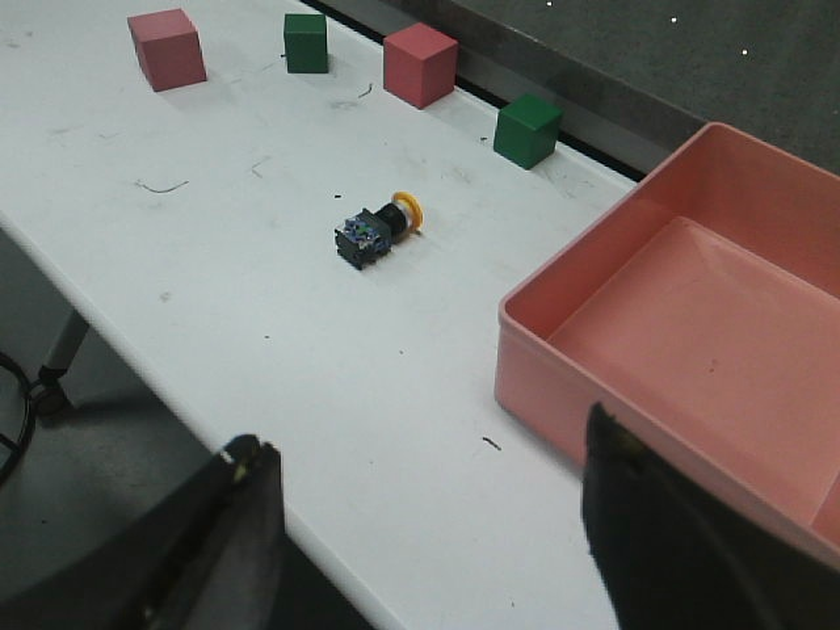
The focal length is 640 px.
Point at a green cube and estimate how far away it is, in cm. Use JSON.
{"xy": [529, 121], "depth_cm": 64.7}
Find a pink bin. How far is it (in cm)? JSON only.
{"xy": [687, 315], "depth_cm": 54.8}
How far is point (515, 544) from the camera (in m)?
0.417
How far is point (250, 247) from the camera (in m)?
0.576
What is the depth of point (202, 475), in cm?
9.5
